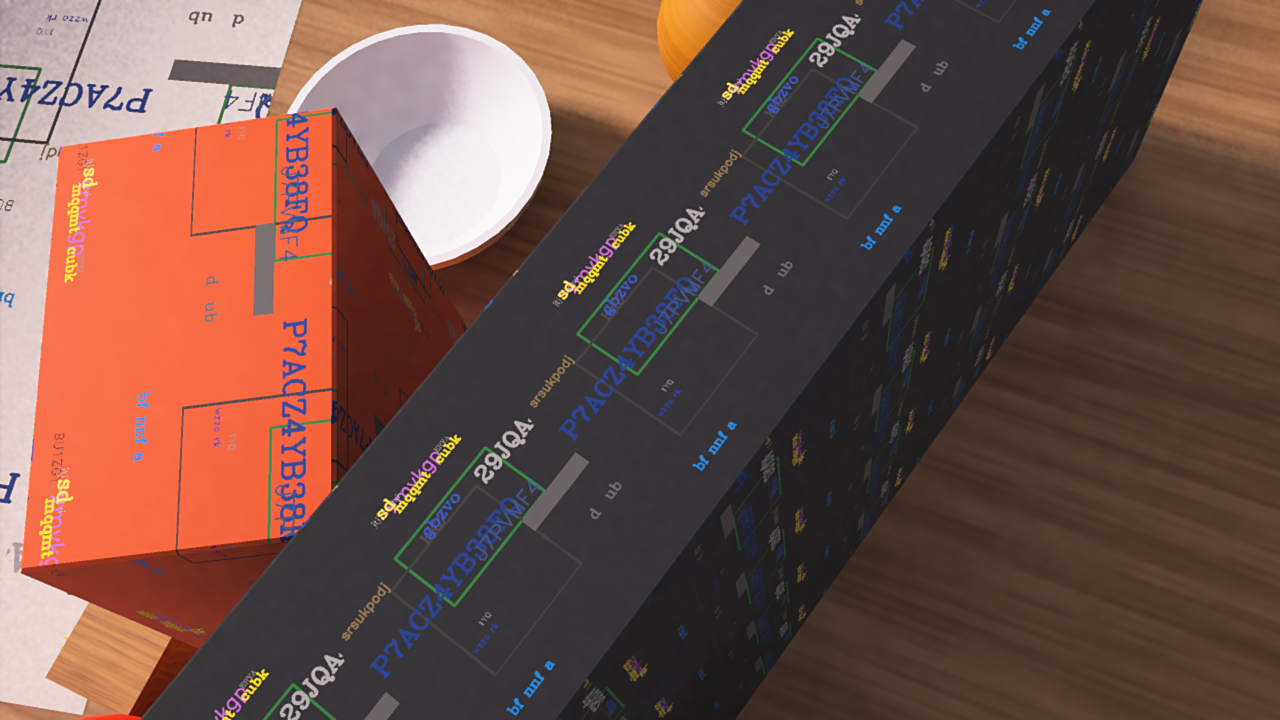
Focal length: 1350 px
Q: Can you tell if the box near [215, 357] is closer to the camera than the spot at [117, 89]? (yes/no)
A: yes
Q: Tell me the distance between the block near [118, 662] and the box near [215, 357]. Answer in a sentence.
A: Taking depth into account, the block near [118, 662] and the box near [215, 357] are 16.7 centimeters apart.
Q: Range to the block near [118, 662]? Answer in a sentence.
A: The block near [118, 662] has a depth from the camera of 39.7 centimeters.
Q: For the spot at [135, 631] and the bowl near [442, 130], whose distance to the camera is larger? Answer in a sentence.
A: Comparing the spot at [135, 631] with the bowl near [442, 130], the object at greater depth is the bowl near [442, 130].
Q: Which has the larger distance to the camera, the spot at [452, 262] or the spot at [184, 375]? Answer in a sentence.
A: Given the spot at [452, 262] and the spot at [184, 375], the farther one from the lens is the spot at [452, 262].
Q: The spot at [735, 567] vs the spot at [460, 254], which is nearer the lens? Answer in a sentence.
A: The nearer to the camera, of the spot at [735, 567] and the spot at [460, 254], is the spot at [735, 567].
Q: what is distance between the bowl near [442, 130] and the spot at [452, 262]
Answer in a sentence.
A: From the bowl near [442, 130] to the spot at [452, 262] it is 6.9 centimeters.
